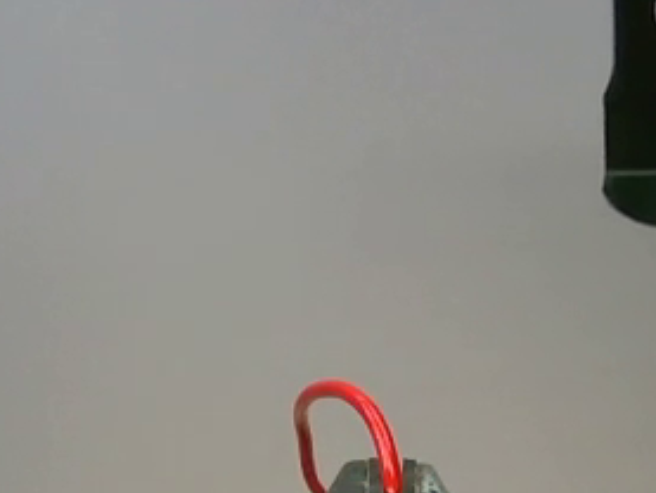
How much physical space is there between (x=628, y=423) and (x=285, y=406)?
26.3 centimetres

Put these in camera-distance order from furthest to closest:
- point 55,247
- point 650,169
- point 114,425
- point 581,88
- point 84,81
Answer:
point 114,425
point 55,247
point 84,81
point 581,88
point 650,169

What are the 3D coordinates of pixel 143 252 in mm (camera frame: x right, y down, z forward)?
(-133, 6, 692)

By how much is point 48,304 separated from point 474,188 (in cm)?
33.7

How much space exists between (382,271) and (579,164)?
0.154 meters

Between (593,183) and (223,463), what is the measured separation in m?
0.372

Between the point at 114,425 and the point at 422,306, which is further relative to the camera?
the point at 114,425

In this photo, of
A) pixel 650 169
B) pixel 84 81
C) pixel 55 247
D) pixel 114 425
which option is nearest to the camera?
pixel 650 169

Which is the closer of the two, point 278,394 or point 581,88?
point 581,88

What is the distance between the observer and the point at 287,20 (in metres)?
0.603

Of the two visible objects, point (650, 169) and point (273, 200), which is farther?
point (273, 200)

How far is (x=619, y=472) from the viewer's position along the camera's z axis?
687mm

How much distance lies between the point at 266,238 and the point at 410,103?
0.142 metres

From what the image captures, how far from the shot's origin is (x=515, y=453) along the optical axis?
0.699m

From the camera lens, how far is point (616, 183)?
356 millimetres

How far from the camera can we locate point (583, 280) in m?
0.632

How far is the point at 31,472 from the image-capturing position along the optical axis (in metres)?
0.805

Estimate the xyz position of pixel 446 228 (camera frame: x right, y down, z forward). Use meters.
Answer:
(0.081, -0.011, 0.638)

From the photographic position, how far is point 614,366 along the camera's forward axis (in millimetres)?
652

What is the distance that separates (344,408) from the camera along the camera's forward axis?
0.713 meters

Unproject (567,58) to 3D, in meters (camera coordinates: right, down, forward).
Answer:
(0.146, -0.113, 0.576)

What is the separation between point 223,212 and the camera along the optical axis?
666 mm

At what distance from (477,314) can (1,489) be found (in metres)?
0.456
